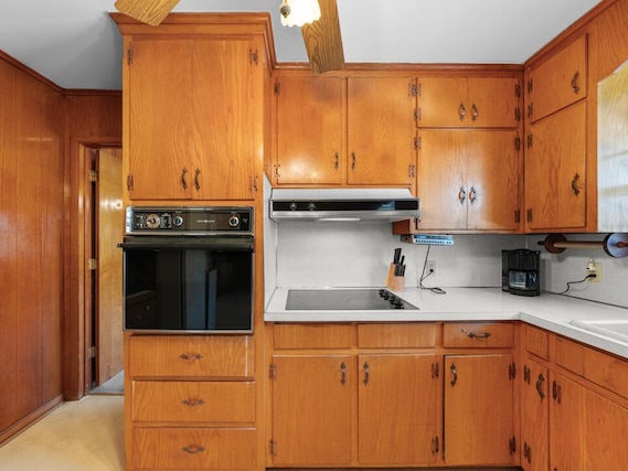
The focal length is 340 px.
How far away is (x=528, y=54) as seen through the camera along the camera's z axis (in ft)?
7.06

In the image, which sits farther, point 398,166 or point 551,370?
point 398,166

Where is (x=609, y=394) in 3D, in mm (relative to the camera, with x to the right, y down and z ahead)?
(1115, 601, 1345)

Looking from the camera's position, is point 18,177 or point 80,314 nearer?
point 18,177

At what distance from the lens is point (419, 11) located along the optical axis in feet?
5.60

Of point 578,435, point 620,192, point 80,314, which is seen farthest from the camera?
point 80,314

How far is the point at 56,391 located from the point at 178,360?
1.60 m

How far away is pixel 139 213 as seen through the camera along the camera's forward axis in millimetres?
1701

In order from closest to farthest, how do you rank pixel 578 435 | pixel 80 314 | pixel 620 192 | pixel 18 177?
pixel 578 435
pixel 620 192
pixel 18 177
pixel 80 314

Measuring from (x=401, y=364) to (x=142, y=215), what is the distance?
153 cm

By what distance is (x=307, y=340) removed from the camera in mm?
1777

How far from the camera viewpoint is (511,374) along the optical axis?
183cm

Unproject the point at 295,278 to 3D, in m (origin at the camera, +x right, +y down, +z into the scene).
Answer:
(-0.14, 0.32, 2.52)

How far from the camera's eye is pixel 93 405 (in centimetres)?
253

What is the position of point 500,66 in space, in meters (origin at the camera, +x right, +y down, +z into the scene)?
(1.19, -1.09, 2.26)

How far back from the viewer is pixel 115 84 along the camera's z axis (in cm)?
247

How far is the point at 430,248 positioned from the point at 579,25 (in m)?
1.49

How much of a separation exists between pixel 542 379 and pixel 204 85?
85.8 inches

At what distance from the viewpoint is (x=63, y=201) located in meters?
2.56

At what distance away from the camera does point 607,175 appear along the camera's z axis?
1774 millimetres

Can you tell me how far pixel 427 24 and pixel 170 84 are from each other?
1.37 meters

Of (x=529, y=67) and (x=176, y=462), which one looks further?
(x=529, y=67)

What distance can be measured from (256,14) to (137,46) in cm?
62
